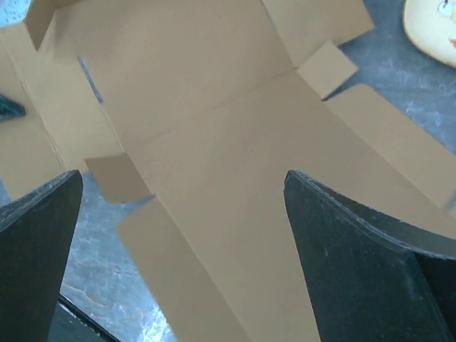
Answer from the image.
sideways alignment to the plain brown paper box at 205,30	0.027 m to the right
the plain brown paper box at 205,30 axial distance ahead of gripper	0.301 m
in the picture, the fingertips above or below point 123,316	above
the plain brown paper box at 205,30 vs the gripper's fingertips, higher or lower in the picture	higher
